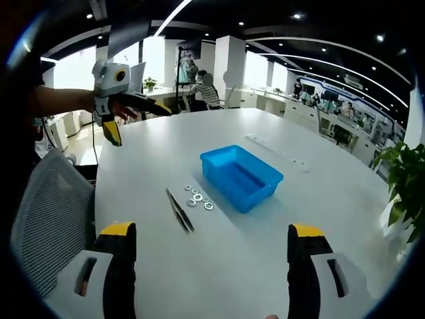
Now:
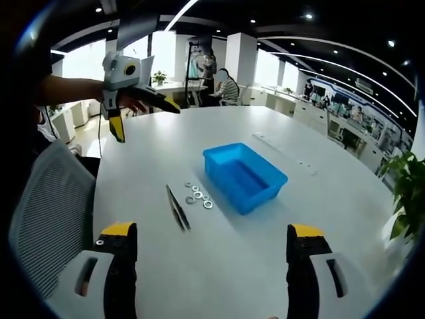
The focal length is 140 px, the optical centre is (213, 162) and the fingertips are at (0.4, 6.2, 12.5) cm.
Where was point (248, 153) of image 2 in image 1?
[243, 154]
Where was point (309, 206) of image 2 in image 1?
[306, 201]
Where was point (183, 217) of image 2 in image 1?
[185, 219]
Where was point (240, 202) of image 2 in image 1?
[239, 201]
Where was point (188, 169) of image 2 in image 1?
[187, 173]
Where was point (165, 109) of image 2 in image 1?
[159, 114]
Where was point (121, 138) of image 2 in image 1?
[117, 141]
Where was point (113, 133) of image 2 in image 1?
[108, 138]
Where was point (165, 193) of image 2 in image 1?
[166, 197]
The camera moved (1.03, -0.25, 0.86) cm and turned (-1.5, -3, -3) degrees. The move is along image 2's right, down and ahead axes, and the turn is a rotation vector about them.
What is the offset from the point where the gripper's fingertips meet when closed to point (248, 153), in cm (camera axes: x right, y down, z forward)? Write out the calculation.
In image 1: (243, 154)
Lens distortion: small
Without the rotation = (243, 154) rotated by (1.5, 3, 3) degrees = (251, 152)
Parallax in x = 251 - 248 = 3 px, too small to triangulate
Depth ≈ 35.6 cm
Right of the camera = (x - centre x) × depth / focal length = (248 - 213) × 35.6 / 140 = 8.9 cm
Down from the camera = (y - centre y) × depth / focal length = (153 - 162) × 35.6 / 140 = -2.3 cm
Offset = (right, down, depth) - fingertips = (8.9, -2.3, 35.6) - (0.4, 6.2, 12.5) = (8.5, -8.5, 23.1) cm
Would the fingertips close on that exact spot? no
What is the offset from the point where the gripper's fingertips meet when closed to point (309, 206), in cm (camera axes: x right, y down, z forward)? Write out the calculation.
In image 1: (306, 201)
Lens distortion: too large to triangulate
Depth ≈ 26.3 cm
Right of the camera ≈ 22.8 cm
Down from the camera ≈ 10.4 cm
Offset = (right, down, depth) - fingertips = (22.8, 10.4, 26.3) - (0.4, 6.2, 12.5) = (22.4, 4.2, 13.8) cm
Would the fingertips close on that exact spot? no
